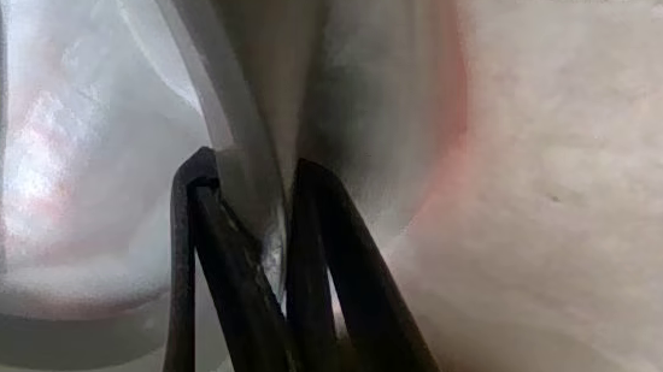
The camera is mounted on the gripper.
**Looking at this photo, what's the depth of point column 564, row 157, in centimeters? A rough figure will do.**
Close to 47 cm.

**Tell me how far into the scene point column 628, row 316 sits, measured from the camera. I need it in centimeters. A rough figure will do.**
55 cm from the camera.

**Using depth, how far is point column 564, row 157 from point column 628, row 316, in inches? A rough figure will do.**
I'd say 6 in.

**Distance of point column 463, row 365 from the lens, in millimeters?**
657 mm.

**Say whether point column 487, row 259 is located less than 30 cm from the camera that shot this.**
No.

